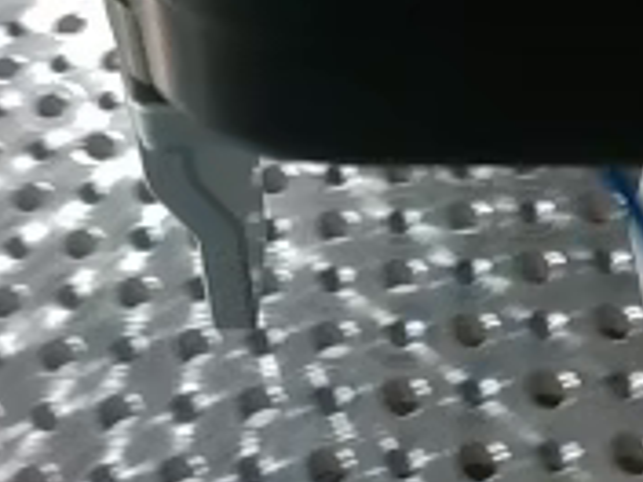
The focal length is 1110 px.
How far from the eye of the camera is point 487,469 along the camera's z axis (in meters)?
0.204

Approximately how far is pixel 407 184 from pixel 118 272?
0.217 ft

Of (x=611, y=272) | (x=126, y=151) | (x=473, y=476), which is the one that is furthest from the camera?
(x=126, y=151)

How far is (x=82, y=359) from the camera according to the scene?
0.759 ft

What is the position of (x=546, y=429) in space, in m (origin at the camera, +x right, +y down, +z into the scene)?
(0.042, 0.035, 0.207)

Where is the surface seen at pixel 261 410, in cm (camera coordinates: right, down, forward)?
(-1.2, 3.3, 21.9)

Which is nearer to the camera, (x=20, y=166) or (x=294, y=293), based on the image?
(x=294, y=293)

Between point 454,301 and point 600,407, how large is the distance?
37 mm

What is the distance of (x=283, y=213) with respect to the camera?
0.247 meters

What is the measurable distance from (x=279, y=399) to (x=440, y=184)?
0.201ft

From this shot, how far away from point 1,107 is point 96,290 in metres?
0.065

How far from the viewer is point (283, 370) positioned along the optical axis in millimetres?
223

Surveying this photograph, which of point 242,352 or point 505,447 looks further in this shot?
point 242,352

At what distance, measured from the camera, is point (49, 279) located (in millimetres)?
245

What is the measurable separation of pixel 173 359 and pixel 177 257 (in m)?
0.026

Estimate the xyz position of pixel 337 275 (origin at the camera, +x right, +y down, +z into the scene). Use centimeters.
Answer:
(0.3, 0.7, 23.4)

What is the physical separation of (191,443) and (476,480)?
2.18 inches

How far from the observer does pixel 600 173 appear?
23.8 centimetres

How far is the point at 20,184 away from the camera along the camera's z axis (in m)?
0.263

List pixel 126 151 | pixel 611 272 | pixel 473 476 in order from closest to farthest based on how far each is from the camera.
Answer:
pixel 473 476 < pixel 611 272 < pixel 126 151

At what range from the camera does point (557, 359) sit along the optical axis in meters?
0.215

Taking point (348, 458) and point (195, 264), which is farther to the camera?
point (195, 264)

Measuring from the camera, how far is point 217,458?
0.214 meters
